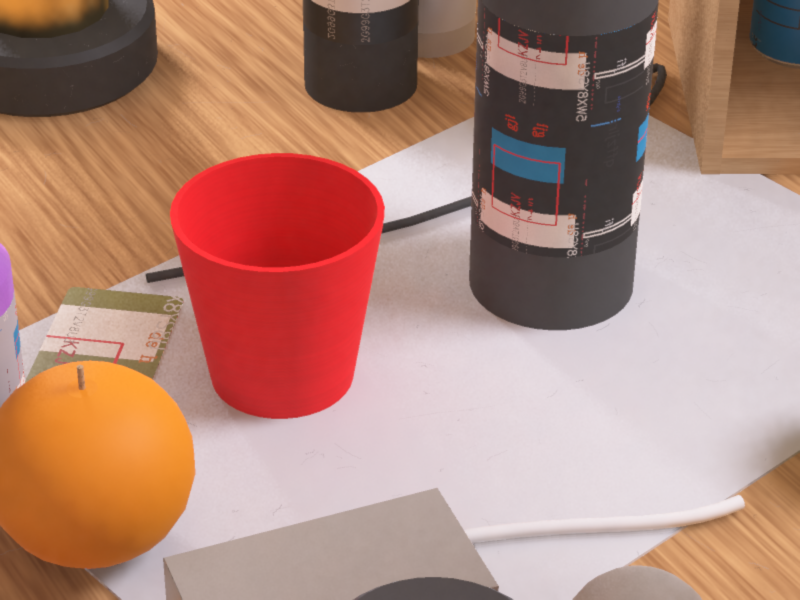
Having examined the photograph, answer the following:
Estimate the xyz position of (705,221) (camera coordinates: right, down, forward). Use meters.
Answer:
(0.147, -0.038, 1.047)

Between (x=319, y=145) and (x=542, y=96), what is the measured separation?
22.1cm

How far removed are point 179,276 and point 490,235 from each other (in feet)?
0.488

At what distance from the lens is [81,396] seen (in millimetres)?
813

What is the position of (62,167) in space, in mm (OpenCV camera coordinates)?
(-168, -66, 1084)

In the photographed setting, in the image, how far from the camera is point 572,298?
0.965 m

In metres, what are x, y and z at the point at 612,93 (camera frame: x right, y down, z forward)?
(0.089, -0.086, 0.907)

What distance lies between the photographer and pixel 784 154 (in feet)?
3.539

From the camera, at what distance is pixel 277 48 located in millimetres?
1183

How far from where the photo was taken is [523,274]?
96.1 cm

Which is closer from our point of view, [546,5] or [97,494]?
[97,494]

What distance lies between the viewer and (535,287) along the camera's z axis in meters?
0.962

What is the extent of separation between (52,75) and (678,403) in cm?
37.7

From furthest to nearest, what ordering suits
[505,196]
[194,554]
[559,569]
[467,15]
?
[467,15] > [505,196] > [559,569] > [194,554]

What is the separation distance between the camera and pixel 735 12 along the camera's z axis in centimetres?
102.8

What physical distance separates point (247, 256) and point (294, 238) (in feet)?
0.072

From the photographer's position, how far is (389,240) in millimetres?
1031

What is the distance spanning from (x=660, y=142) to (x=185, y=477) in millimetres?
381

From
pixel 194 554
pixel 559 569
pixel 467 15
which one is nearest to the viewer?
pixel 194 554

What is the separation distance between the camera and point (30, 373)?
945mm

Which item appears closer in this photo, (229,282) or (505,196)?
(229,282)

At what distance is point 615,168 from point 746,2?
0.308 metres
